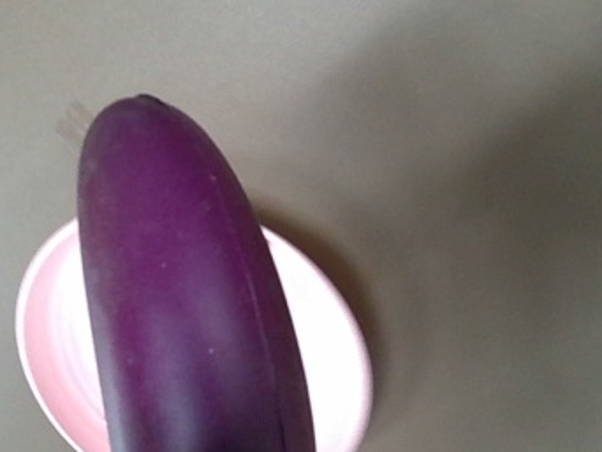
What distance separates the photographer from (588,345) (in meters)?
0.337

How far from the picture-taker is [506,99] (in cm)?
30.2

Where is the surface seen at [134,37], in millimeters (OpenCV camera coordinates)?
(-79, -89, 323)

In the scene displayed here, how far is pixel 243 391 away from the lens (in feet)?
0.360

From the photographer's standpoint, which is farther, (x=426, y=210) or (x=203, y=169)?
(x=426, y=210)

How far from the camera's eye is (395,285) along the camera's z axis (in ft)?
1.132

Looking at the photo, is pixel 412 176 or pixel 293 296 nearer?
pixel 412 176

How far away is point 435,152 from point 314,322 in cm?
10.4

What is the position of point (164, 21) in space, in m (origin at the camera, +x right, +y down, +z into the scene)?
(-0.063, -0.094, 0.318)

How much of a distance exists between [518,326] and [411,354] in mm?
56

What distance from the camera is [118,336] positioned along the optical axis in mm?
112

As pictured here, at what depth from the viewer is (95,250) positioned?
11.8cm

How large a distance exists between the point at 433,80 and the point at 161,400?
232 millimetres

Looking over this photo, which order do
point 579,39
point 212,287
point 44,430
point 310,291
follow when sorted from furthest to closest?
1. point 44,430
2. point 310,291
3. point 579,39
4. point 212,287

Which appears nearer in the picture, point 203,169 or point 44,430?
point 203,169

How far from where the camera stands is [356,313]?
0.355 m

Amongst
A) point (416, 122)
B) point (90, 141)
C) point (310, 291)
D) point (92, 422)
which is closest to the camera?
point (90, 141)

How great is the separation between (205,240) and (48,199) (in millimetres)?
279

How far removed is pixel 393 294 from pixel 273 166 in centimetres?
8.9

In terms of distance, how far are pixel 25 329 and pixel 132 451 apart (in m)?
0.297

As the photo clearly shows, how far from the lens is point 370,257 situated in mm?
342

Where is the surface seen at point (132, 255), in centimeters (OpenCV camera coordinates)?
(-2.8, 0.5, 11.3)

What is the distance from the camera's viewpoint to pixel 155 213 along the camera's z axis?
0.374ft
